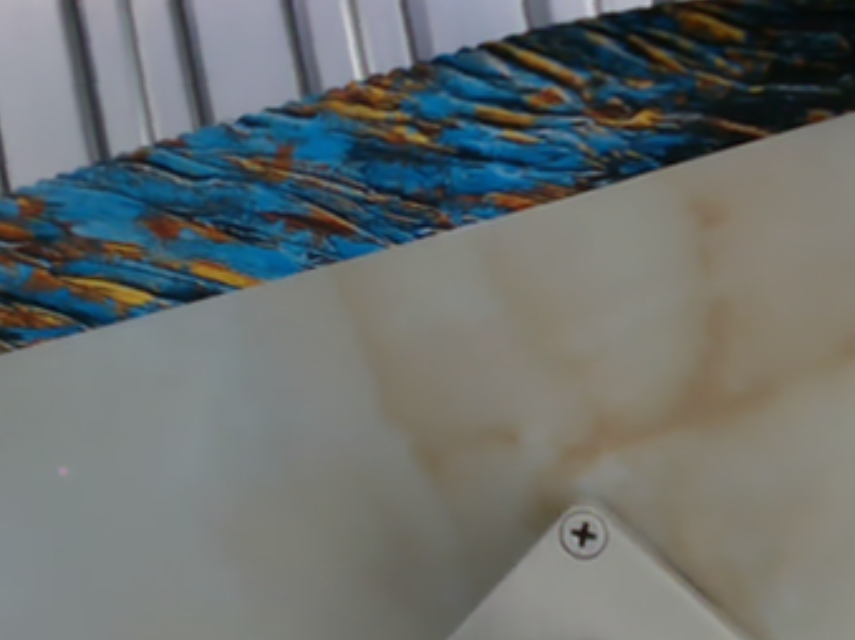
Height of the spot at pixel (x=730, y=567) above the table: 0.0 inches.
